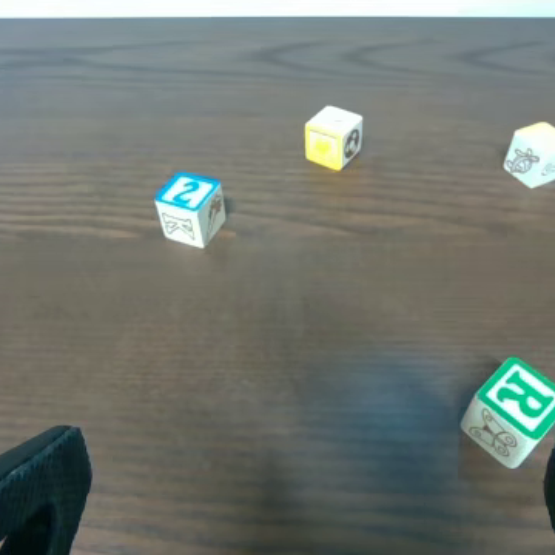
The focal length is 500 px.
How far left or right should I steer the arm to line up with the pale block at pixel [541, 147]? 15 cm right
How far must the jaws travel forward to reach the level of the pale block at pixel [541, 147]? 26 cm
